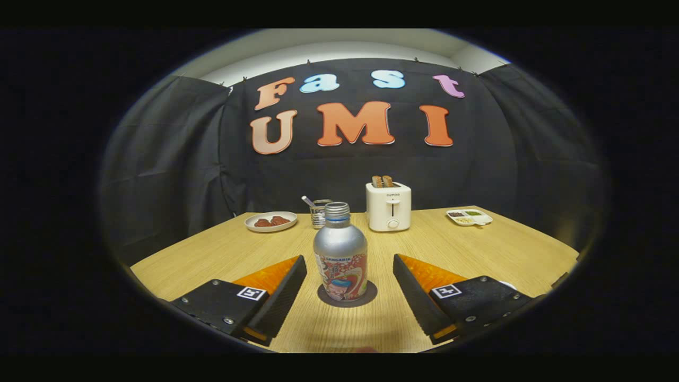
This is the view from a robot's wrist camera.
How far is the point at (474, 152) from me, looking through this camera, in inches?
=> It's about 24.4 in away.
Which one's nearer, the point at (426, 277) or the point at (246, 198)?
=> The point at (426, 277) is closest.
Give me the depth of the point at (359, 303). Answer in inches.
=> I'd estimate 7.8 in.
